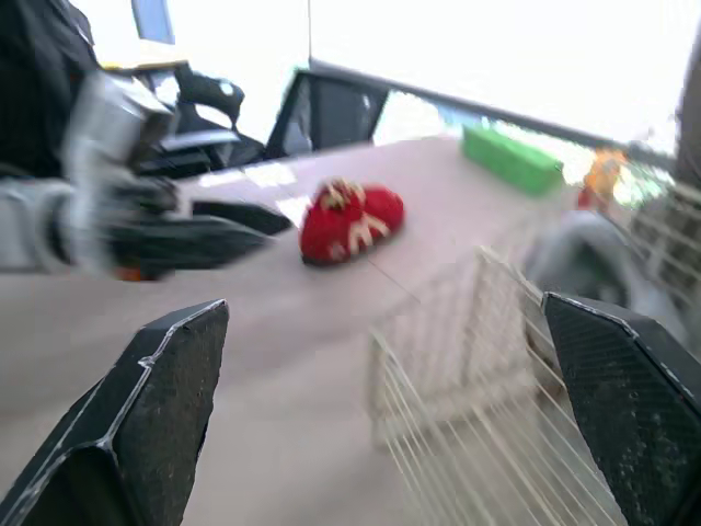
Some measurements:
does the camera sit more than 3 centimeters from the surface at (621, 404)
Yep.
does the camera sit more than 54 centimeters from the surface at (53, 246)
Nope.
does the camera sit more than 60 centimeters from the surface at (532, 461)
Nope.
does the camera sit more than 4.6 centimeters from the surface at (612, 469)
Yep.
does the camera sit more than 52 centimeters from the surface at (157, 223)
Nope.
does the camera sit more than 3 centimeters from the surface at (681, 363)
Yep.
